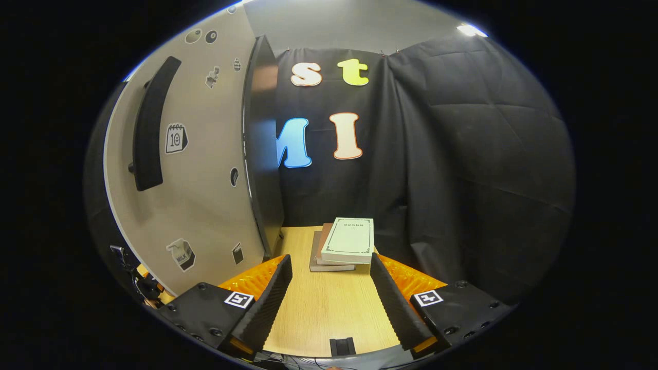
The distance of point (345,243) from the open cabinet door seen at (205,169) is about 43.6 cm.
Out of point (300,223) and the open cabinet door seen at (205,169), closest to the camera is the open cabinet door seen at (205,169).
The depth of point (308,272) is 50.4 cm.
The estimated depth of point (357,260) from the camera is 43.0 cm.
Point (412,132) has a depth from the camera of 66.6 cm.
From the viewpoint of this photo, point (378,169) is 82.0 cm away.
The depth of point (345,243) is 48.3 cm.
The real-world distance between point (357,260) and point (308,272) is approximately 19.8 cm.
